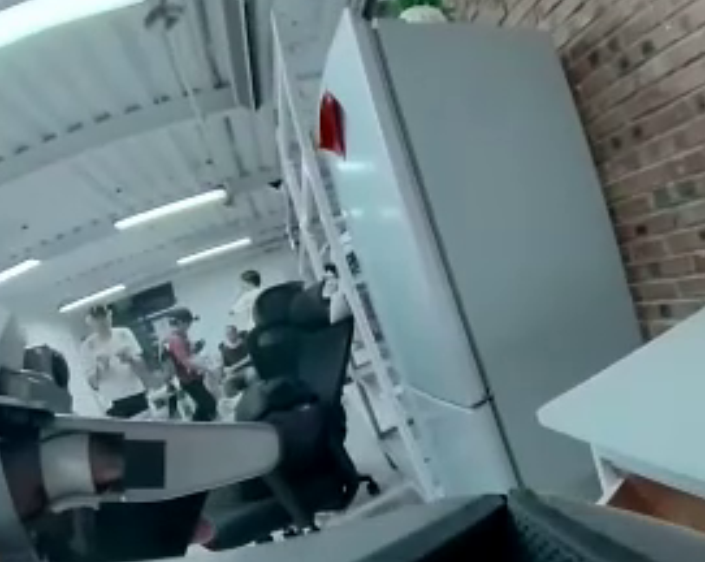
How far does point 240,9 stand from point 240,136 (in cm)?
198.6

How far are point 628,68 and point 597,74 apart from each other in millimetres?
103

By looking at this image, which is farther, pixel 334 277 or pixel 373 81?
pixel 334 277

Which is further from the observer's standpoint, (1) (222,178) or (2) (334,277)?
(1) (222,178)

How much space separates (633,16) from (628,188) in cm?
42.3

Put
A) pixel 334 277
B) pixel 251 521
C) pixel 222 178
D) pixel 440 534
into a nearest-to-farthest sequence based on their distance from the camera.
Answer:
1. pixel 440 534
2. pixel 251 521
3. pixel 334 277
4. pixel 222 178

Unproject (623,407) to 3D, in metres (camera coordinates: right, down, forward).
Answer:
(0.286, 0.142, 0.343)

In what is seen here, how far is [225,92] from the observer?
307.8 centimetres

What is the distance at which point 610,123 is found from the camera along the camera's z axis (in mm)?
807

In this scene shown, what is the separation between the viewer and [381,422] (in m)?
2.103

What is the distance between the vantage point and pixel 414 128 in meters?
0.746

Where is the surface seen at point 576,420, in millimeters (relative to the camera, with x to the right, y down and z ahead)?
(237, 157, 366)

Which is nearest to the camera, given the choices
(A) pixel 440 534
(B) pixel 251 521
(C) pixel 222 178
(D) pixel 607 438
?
(A) pixel 440 534

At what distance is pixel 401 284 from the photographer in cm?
87.1

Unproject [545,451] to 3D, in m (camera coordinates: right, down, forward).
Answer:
(0.391, 0.373, 0.724)

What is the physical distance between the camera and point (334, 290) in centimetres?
140.3

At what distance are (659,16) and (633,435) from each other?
0.873m

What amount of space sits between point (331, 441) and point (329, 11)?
6.997 feet

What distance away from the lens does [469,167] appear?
0.759 metres

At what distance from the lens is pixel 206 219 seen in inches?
185.56

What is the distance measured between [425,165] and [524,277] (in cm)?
30.5

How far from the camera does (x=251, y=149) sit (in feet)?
13.720

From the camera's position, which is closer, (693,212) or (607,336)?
(693,212)
